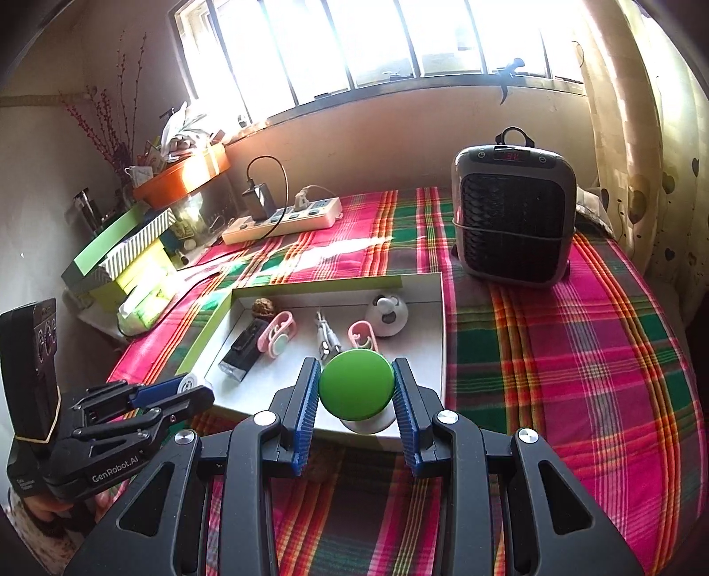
1. If you stretched a string from the surface at x=310, y=160 straight to the surface at x=289, y=415, how long would it be? Roughly is fine. Tell me briefly.
approx 62 centimetres
2. If you stretched a string from the surface at x=379, y=294 straight to the surface at x=245, y=246, how long would it be? Roughly is fine. Tell me briefly.
approx 35 centimetres
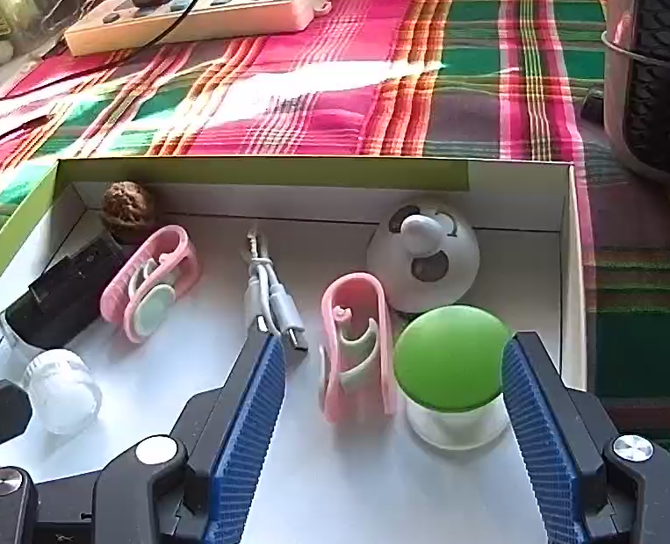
3. If you stretched a string from the surface at x=355, y=300 straight to the surface at x=211, y=538, how long would it be? Roughly is fine. Tell me briefly.
approx 12 centimetres
4. If you stretched a string from the surface at x=35, y=327 straight to the surface at x=202, y=460, how long would it be? Roughly is fine. Tell me briefly.
approx 16 centimetres
